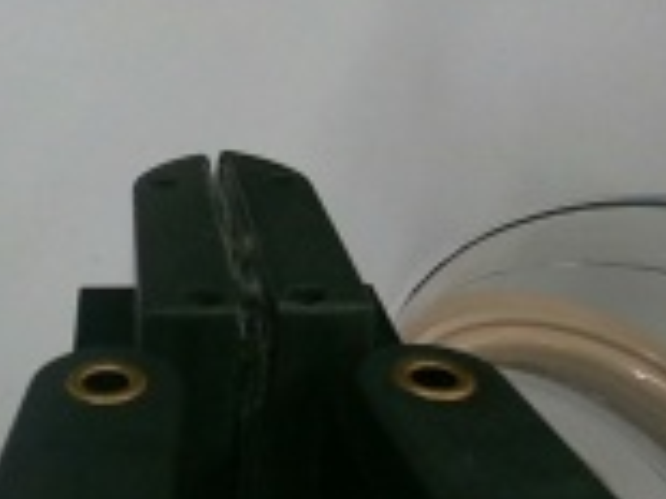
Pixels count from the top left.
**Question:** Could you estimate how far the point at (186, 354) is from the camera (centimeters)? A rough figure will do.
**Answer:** 8

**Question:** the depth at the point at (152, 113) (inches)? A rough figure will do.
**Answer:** 11

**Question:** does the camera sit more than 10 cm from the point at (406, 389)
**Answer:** no

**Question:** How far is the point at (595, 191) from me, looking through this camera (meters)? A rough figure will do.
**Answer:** 0.34

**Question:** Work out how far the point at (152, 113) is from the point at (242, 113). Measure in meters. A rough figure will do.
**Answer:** 0.03

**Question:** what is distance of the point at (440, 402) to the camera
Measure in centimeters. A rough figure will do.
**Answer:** 8

